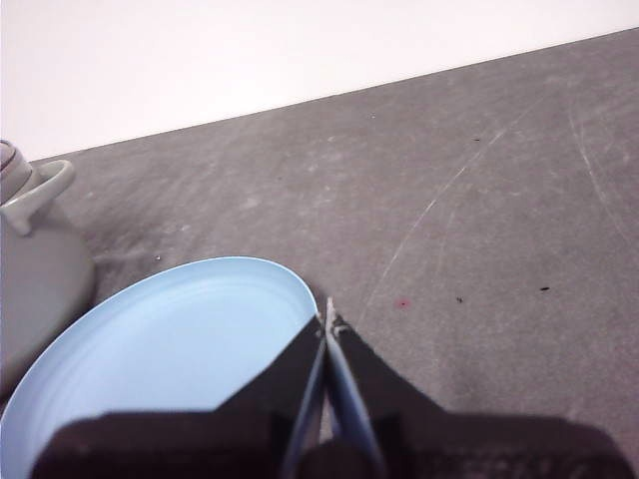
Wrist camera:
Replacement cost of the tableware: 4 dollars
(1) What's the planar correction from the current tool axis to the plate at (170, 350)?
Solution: left 0.111 m, down 0.118 m
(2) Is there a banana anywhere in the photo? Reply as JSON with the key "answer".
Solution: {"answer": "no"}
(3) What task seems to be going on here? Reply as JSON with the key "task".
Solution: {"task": "the gripper seems to be reaching toward or working near the light blue plate, but the exact task is unclear"}
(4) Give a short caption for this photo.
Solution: Gripper over a light blue plate
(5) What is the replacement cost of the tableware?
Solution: 4 dollars
